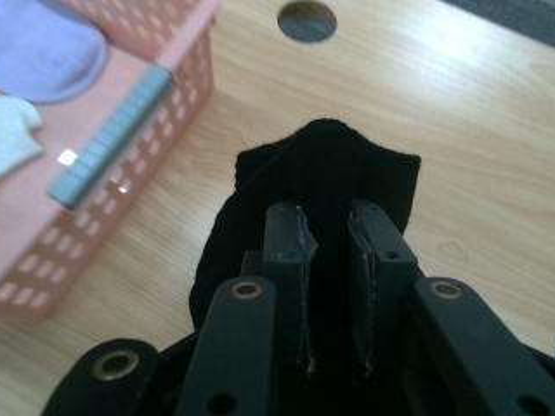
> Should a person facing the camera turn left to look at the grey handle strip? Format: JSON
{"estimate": "no"}
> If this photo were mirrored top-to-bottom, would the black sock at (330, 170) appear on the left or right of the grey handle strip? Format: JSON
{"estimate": "right"}
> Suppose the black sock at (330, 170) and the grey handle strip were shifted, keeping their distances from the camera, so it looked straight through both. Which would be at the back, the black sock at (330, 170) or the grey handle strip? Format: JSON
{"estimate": "the grey handle strip"}
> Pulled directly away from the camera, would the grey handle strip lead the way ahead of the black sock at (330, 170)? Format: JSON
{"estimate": "yes"}
